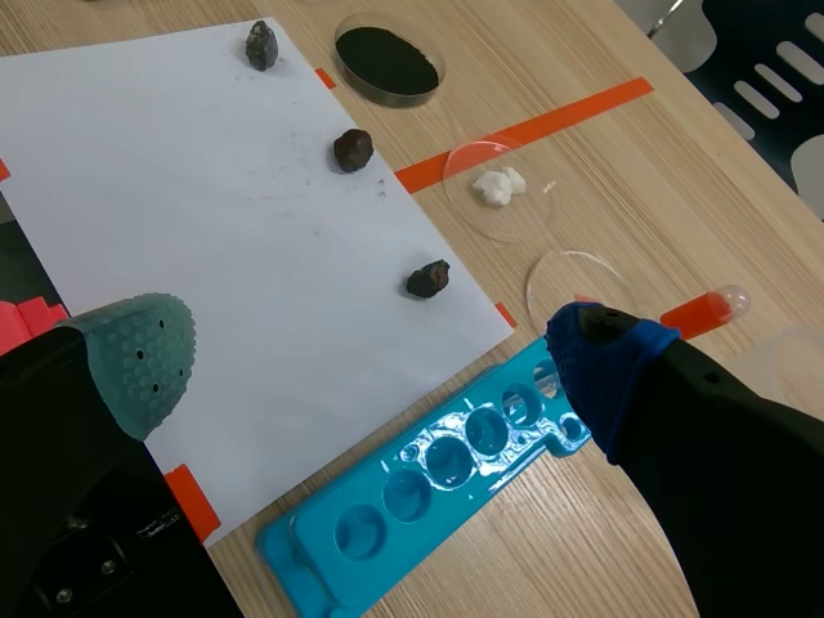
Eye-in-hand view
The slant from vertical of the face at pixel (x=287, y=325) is 90 degrees.
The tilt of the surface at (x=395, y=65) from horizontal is 2 degrees.
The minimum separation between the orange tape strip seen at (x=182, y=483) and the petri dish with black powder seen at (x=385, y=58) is 27.3 cm.
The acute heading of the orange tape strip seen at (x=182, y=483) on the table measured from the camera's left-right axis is 53 degrees.
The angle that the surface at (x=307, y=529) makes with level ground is 6 degrees.
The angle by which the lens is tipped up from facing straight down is 30 degrees.
